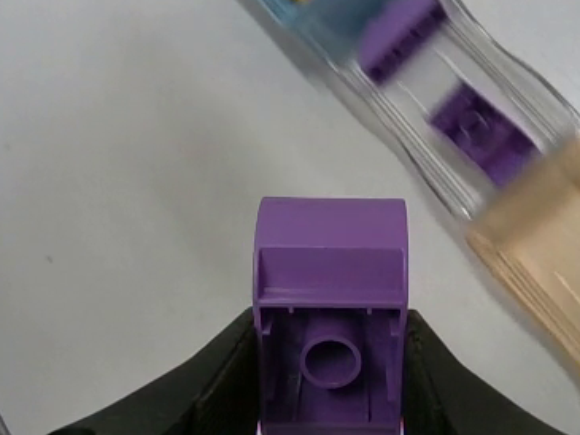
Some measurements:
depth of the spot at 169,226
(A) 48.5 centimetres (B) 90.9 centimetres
A
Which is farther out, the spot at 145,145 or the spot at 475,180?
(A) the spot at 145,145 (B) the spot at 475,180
A
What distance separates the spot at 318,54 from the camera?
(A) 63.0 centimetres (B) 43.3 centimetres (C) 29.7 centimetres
B
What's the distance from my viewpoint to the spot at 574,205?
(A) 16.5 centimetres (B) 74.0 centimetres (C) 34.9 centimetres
C
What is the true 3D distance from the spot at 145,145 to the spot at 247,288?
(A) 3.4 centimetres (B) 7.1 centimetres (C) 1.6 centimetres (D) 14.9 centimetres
D
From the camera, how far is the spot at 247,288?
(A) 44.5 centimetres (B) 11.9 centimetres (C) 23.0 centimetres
A
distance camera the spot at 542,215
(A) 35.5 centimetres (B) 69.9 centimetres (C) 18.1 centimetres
A
